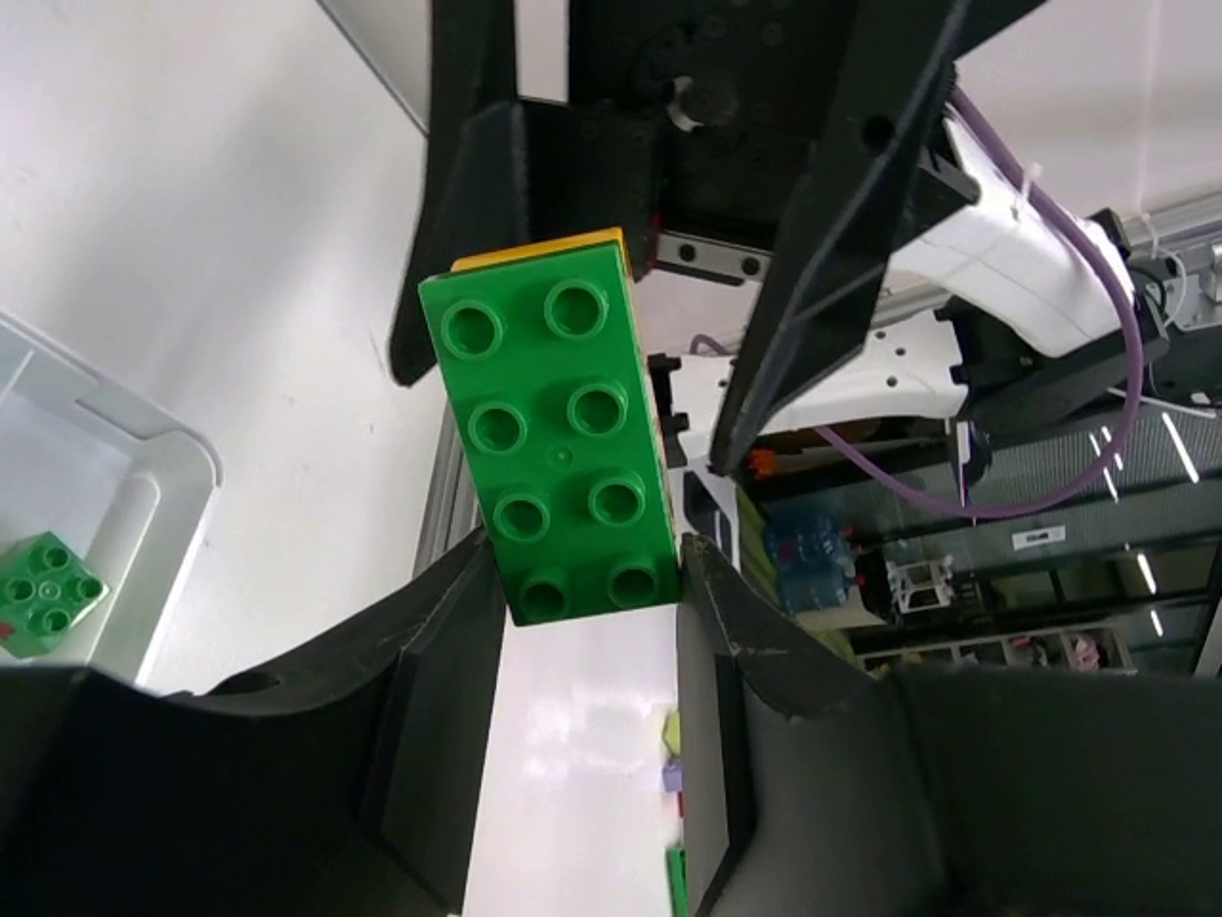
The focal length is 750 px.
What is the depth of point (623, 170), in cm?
21.4
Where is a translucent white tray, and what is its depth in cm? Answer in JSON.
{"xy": [100, 469], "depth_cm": 31.0}
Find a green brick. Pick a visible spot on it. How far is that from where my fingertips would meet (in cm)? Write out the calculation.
Where the fingertips would meet: at (580, 549), depth ≈ 14.9 cm
Green brick: at (541, 362), depth ≈ 11.8 cm
Ahead = object depth − fingertip depth = 11.8 − 14.9 = -3.1 cm
Right of the fingertips ≈ -0.5 cm
Down from the fingertips ≈ -3.3 cm
Straight-line distance = √(ahead² + right² + down²) = √((-3.1)² + (-0.5)² + (-3.3)²) = 4.6 cm
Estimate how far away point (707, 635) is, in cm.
9.5
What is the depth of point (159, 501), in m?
0.329
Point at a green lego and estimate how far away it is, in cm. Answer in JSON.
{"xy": [48, 587], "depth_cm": 26.4}
